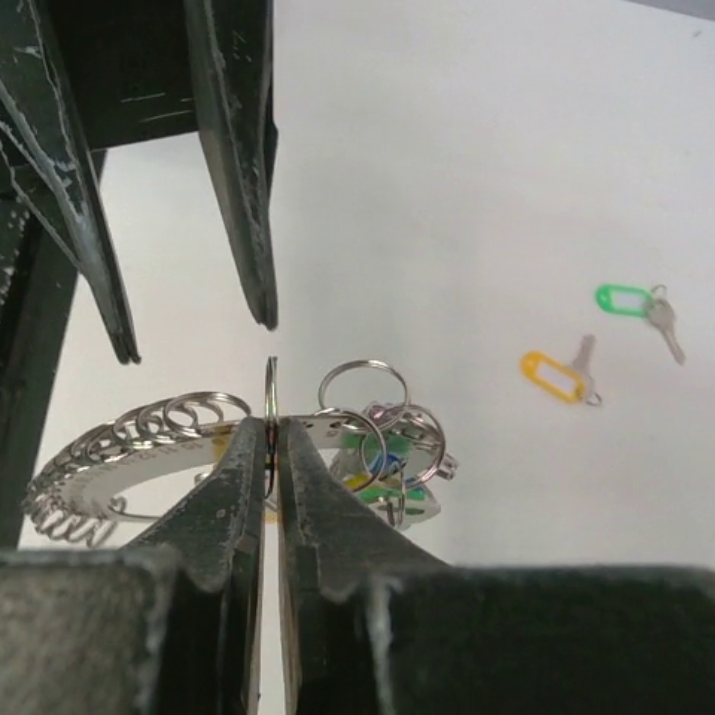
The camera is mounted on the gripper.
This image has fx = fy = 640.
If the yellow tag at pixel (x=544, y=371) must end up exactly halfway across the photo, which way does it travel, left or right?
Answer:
Left.
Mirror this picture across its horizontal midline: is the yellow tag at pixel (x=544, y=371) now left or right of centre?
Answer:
Right.
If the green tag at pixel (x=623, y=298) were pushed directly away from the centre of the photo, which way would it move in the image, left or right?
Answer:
Right.
